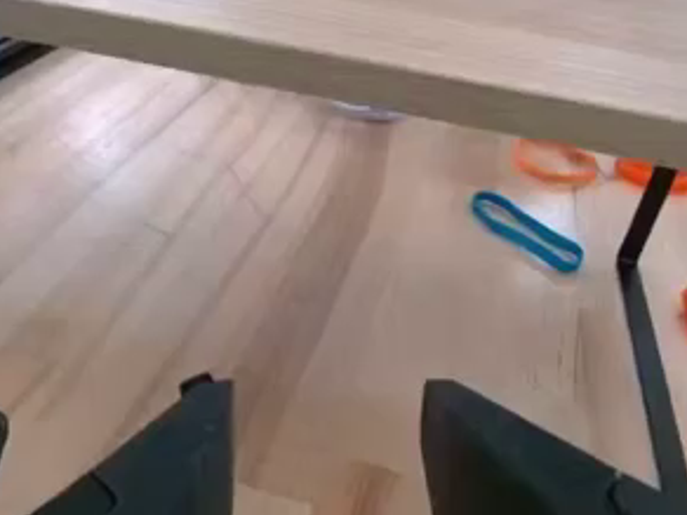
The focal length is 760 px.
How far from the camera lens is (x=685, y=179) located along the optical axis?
0.52 metres

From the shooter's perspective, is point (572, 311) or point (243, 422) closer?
point (243, 422)

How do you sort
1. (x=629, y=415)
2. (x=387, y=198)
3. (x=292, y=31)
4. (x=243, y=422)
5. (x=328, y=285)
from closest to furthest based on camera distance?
1. (x=292, y=31)
2. (x=243, y=422)
3. (x=629, y=415)
4. (x=328, y=285)
5. (x=387, y=198)

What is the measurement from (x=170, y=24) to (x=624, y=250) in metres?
0.30

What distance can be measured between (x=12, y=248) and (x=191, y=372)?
4.78 inches

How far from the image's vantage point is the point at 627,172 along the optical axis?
1.723 feet

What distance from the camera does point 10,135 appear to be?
450mm

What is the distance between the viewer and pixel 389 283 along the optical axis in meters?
0.38

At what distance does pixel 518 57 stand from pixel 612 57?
0.106 ft

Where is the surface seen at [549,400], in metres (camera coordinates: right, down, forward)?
(0.083, 0.059, 0.321)

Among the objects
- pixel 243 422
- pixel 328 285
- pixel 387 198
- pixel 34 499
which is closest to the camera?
pixel 34 499

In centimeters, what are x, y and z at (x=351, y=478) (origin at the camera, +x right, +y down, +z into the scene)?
(0.2, 7.8, 26.9)

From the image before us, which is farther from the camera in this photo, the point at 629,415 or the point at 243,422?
the point at 629,415

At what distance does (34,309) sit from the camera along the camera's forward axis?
31.8 cm

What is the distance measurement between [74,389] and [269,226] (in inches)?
6.01

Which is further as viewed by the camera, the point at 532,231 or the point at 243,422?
the point at 532,231

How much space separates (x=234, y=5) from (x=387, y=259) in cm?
19.7

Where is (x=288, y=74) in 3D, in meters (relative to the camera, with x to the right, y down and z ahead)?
(-0.015, -0.047, 0.198)

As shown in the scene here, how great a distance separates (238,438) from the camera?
276 mm

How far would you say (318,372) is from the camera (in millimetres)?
314

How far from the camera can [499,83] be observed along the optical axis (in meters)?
0.19

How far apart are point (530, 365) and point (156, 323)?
16.3cm

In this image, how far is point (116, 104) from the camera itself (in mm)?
509
